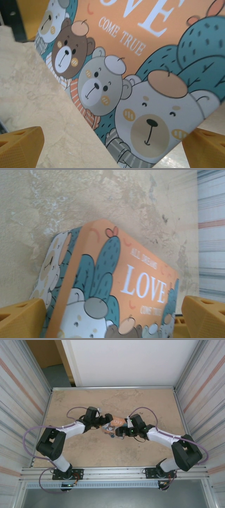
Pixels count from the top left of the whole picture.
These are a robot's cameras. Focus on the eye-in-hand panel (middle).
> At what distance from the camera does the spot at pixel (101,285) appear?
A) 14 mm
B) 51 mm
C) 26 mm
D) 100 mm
D
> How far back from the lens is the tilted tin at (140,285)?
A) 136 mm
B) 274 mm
A
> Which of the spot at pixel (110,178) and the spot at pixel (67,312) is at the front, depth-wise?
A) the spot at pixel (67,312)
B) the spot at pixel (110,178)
A
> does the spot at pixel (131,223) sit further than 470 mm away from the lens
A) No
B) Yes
A
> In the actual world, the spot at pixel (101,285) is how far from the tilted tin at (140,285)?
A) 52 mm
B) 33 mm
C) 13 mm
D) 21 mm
A
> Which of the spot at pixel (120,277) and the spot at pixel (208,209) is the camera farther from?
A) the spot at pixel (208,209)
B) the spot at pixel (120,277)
A
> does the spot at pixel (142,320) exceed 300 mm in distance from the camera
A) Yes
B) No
B
